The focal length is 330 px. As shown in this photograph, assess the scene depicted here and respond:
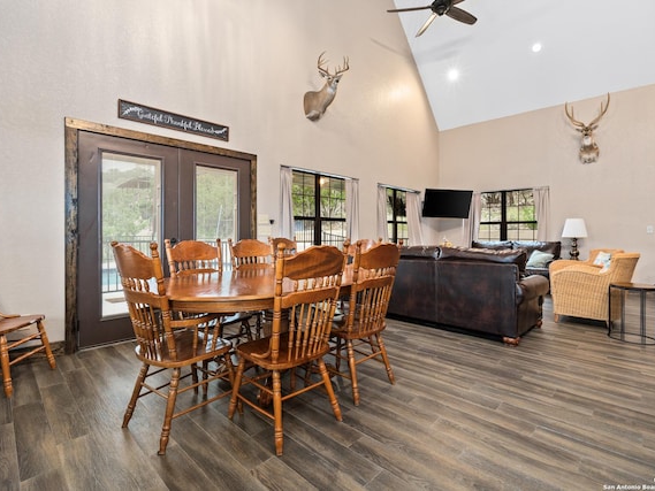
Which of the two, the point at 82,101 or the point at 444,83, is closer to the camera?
the point at 82,101

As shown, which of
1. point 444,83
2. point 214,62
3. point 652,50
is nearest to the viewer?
point 214,62

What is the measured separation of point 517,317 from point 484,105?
20.6ft

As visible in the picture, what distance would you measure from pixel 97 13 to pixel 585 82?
8.00 metres

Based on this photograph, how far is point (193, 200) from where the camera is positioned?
397cm

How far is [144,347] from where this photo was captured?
1.79 metres

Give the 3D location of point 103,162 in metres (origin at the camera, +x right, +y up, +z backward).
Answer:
(-2.26, 0.83, -3.33)

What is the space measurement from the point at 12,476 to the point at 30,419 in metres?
0.58

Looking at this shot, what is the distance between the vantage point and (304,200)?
5.54 meters

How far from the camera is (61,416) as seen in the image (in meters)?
1.98

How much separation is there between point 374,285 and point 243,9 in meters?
4.29

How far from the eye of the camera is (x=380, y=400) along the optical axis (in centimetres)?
214

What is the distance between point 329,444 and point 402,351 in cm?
155

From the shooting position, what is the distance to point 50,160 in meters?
3.02

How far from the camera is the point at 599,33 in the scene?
224 inches

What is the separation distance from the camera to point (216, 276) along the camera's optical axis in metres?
2.47

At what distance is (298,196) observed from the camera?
214 inches

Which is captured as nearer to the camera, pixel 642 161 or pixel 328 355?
pixel 328 355

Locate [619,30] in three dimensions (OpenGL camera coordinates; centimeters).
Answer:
(504, 370, -551)

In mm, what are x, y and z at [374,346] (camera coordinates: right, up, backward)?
(450, -957, -3069)

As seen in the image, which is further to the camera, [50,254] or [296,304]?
[50,254]

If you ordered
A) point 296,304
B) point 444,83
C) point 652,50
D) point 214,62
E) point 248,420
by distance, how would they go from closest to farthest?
point 296,304, point 248,420, point 214,62, point 652,50, point 444,83

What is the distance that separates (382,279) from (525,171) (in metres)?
6.77
